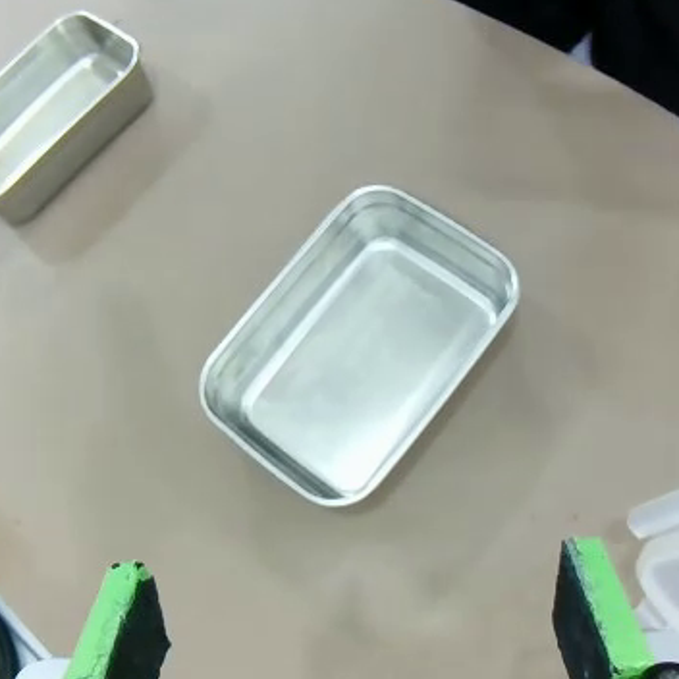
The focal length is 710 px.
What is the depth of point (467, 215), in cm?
47.6
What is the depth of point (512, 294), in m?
0.411
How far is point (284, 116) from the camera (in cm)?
52.0
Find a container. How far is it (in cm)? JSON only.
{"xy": [348, 355], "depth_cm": 46.2}
